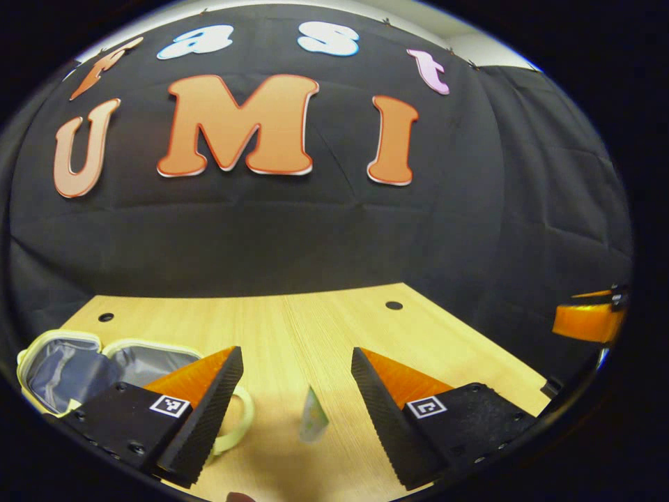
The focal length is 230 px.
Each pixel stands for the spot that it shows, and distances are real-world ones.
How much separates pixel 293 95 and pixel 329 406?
73.2cm

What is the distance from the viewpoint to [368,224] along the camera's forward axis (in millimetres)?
651

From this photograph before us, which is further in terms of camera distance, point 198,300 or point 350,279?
point 350,279

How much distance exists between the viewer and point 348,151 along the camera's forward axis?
1.718ft

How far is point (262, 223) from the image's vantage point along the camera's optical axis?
0.541 m

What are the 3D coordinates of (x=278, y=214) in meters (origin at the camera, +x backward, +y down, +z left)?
(-0.544, -0.106, 0.140)

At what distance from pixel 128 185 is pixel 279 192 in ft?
1.316

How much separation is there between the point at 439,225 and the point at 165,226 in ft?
2.812

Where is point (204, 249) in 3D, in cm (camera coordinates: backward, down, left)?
(-51.5, -0.7, 34.0)

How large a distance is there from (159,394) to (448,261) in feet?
2.948

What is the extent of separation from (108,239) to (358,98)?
827mm

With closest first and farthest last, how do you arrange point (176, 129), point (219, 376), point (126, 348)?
point (219, 376)
point (126, 348)
point (176, 129)

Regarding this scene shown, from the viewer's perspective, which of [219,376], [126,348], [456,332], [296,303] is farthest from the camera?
[296,303]

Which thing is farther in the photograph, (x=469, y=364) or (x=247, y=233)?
(x=247, y=233)

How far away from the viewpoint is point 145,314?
1.429 ft

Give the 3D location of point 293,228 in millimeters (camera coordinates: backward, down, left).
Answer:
(-577, -68, 106)

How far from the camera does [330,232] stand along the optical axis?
62.1 cm

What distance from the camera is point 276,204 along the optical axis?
529 mm

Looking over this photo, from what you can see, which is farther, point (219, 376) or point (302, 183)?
point (302, 183)

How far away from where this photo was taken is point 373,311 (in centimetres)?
62.3

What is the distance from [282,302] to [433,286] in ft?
1.912

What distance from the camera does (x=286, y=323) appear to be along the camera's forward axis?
53.3 centimetres

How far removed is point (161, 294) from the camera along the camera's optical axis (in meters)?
0.523
